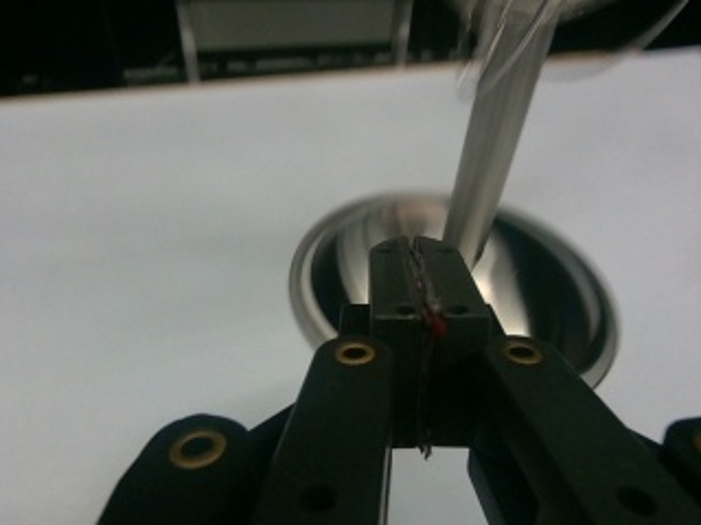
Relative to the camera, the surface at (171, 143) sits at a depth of 29.5 cm.
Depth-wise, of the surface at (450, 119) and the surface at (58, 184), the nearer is the surface at (58, 184).
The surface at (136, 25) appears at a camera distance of 168.8 cm.
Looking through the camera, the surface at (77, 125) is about 30.4 cm away.
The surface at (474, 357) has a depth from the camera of 7.9 cm.
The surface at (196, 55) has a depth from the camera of 145.7 cm.
